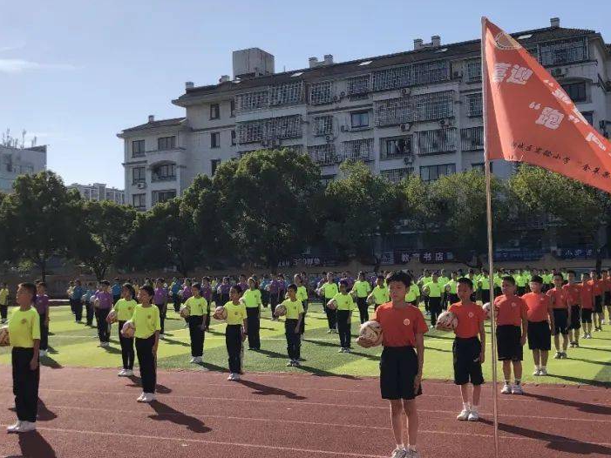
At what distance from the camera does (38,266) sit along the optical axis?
67322 mm

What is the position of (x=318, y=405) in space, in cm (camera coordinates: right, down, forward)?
(21, 279, 1155)

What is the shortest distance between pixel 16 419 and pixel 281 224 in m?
41.2

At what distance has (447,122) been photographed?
58.3 meters

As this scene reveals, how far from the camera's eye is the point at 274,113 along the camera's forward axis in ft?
215

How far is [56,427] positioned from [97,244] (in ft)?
163

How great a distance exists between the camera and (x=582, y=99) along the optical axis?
53253 mm

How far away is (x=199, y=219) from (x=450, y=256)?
18.5 meters

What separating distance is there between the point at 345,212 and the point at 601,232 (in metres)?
19.0

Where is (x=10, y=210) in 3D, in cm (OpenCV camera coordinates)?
(-2230, -142, 5509)

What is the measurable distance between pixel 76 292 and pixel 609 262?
33.7 metres

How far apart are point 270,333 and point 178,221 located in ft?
108

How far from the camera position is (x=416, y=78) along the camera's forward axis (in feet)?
196

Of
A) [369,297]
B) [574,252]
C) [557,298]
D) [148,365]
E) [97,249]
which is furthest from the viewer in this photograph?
[97,249]

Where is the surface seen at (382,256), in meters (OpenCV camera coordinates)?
(6.12, 2.19, 58.33)

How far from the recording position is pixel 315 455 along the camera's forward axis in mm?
8357

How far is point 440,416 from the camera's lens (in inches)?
408

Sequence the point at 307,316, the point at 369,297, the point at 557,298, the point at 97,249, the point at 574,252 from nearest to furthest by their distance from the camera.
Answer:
the point at 557,298
the point at 369,297
the point at 307,316
the point at 574,252
the point at 97,249

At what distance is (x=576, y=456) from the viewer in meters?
8.11

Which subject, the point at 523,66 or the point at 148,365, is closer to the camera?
the point at 523,66

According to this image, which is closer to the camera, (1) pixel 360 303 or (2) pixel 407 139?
(1) pixel 360 303

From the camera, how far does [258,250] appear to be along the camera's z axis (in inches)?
2044

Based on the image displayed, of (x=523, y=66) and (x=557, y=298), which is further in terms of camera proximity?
(x=557, y=298)
